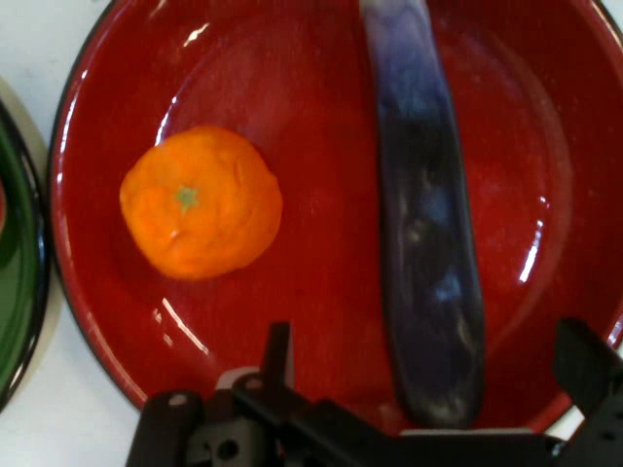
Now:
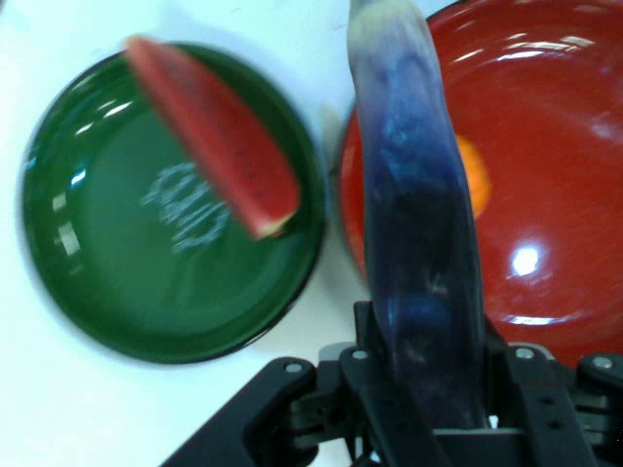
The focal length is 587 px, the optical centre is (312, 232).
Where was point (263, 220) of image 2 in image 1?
out of view
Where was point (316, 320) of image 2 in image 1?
[56, 411]
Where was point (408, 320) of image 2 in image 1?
moved
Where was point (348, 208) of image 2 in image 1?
[66, 257]
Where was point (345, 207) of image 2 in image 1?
[62, 255]
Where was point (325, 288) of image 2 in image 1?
[64, 364]
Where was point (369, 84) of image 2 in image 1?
moved
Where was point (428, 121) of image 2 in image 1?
moved
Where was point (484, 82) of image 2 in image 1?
[268, 45]
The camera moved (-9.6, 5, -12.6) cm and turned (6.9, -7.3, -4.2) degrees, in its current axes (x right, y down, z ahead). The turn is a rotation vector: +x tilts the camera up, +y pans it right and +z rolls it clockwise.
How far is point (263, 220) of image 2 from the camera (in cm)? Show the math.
Match in image 1: out of view, so can't triangulate
Depth ≈ 32.3 cm
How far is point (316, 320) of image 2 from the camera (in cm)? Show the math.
Match in image 1: (56, 411)
Lens distortion: small
Corrected for the turn = (56, 411) rotated by (-6.9, 7.3, 4.2) degrees = (117, 464)
Disparity in x = 117 − 316 = -199 px
Pixels from centre = 117 − 312 = -195 px
Depth = (focal length × move right − pixels from centre × move ahead) ÷ disparity = (587 × (-9.6) − (-195) × (-12.6)) ÷ (-199) = (-5635.2 − 2457) ÷ (-199) = -8092.2 ÷ (-199) = 40.7 cm
